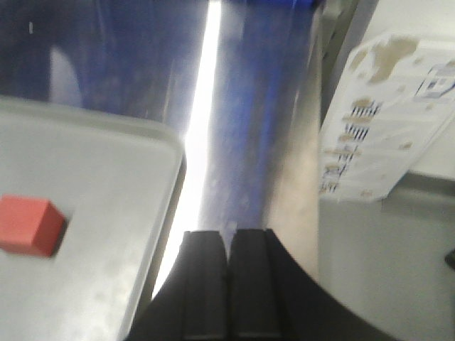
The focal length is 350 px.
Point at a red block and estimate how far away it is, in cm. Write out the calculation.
Pixel: (30, 220)
Edge pixels: (27, 253), (33, 197)
Apparent span = √((33 - 27)² + (253 - 197)²) = 56 px
Actual span ≈ 4.1 cm
Distance = focal length × actual span / apparent span = 350 × 4.1 / 56 = 25.6 cm
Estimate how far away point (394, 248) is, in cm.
108.9
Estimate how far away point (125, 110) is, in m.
0.36
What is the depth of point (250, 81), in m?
0.39
